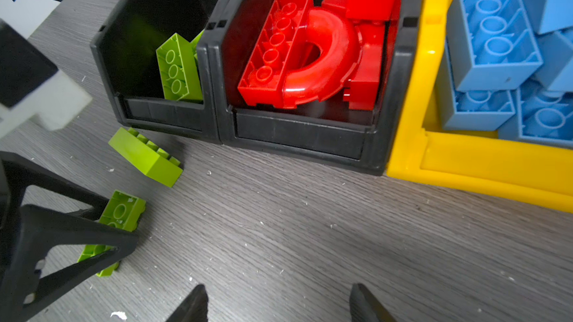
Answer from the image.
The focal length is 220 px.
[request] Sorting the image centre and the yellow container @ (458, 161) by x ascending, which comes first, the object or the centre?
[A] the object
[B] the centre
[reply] [B]
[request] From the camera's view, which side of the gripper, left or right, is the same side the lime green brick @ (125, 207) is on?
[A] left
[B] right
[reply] [A]
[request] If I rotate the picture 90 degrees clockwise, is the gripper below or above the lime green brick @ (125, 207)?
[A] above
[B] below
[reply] [B]
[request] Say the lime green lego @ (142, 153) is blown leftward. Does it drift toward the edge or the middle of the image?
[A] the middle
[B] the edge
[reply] [B]
